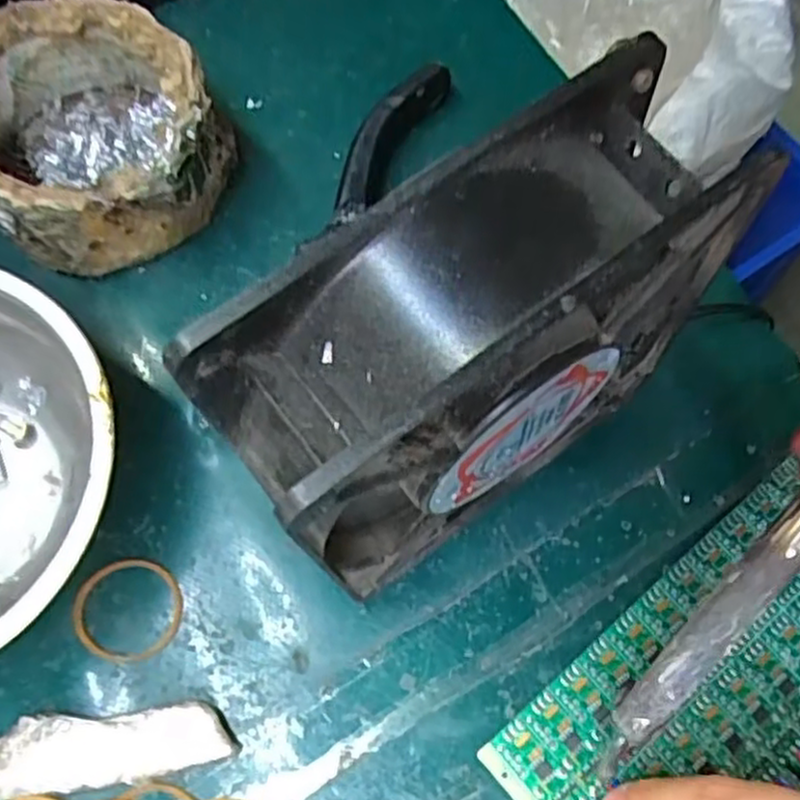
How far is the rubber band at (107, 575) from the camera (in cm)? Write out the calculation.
Endpoints: (71, 611), (184, 611)
Real size ≈ 3.5 cm
Apparent size = 184 − 71 = 113 px
Focal length ≈ 740 px
Depth = focal length × real size ÷ apparent size = 740 × 3.5 ÷ 113 = 22.9 cm
